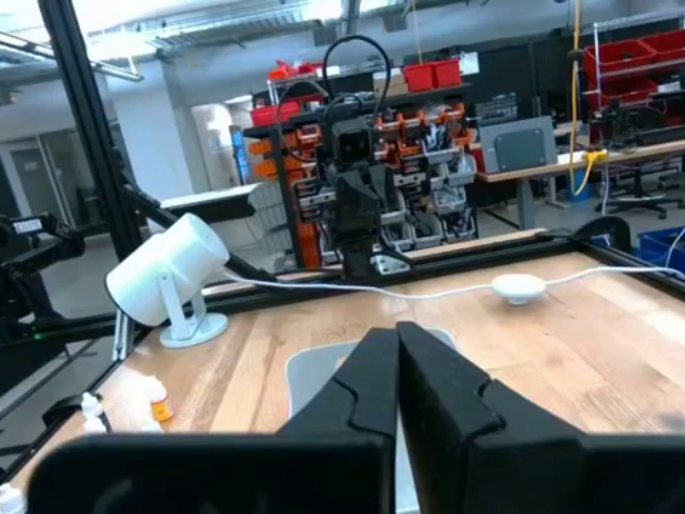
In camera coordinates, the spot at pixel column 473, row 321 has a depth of 58 centimetres.
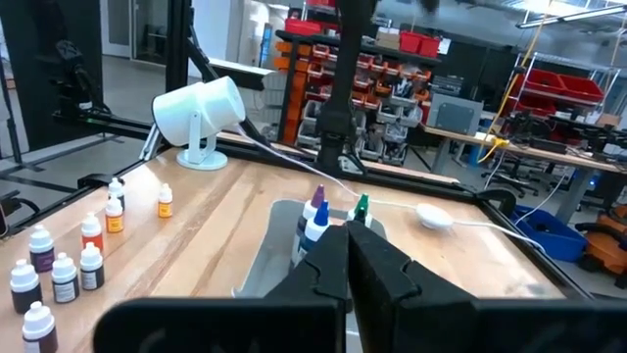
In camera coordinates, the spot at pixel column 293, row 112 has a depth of 242 centimetres.
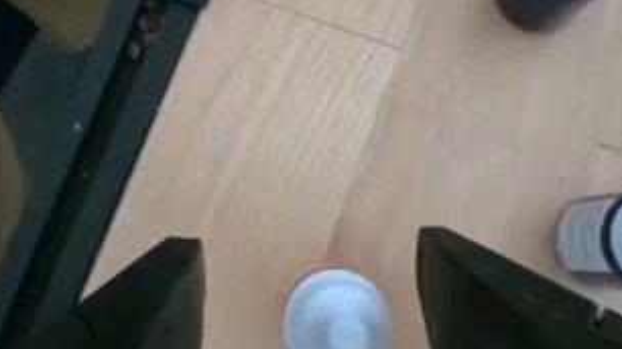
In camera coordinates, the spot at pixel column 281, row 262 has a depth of 14 centimetres.
